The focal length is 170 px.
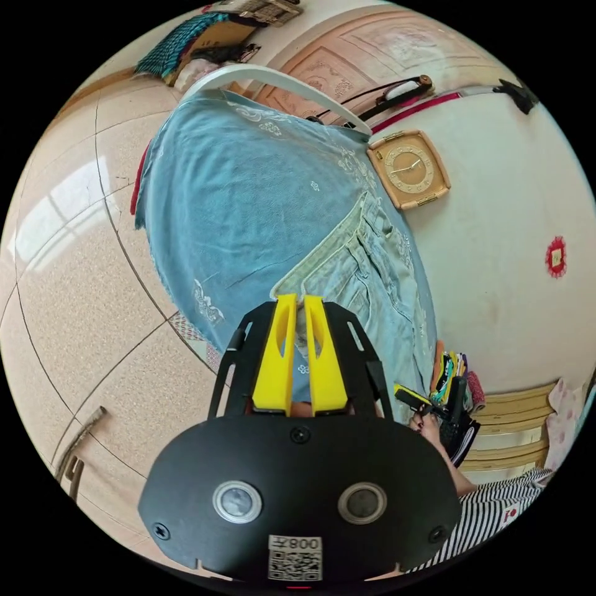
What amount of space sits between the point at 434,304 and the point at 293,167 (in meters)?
1.057

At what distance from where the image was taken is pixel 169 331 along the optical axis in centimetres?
42.4

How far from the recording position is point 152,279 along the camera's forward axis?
16.00 inches

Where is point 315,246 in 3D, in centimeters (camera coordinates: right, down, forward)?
(1.9, -7.0, 21.3)

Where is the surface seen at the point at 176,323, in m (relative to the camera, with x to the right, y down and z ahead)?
(-0.369, 0.064, 0.440)

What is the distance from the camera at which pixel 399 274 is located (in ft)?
1.417

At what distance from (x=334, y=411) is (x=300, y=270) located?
15.1cm

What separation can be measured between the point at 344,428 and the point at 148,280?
1.942 ft

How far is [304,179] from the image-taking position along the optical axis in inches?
8.96

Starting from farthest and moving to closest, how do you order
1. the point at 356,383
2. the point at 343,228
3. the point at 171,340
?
the point at 171,340
the point at 343,228
the point at 356,383

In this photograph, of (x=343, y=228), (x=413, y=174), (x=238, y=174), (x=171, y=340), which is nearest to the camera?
(x=238, y=174)

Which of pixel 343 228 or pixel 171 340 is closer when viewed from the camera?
pixel 343 228

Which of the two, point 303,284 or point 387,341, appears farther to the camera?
point 387,341

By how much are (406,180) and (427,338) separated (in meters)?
0.704

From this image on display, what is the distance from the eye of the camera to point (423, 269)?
0.751 metres

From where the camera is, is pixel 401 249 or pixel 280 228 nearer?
pixel 280 228

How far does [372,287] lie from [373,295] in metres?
0.014

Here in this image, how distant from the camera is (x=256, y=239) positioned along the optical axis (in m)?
0.171

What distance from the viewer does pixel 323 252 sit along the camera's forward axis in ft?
0.707

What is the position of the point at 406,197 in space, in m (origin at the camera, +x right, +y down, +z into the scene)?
(0.443, -0.435, 0.564)

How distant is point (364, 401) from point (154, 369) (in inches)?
22.50

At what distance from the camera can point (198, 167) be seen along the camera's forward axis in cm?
13.4

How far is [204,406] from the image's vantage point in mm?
450
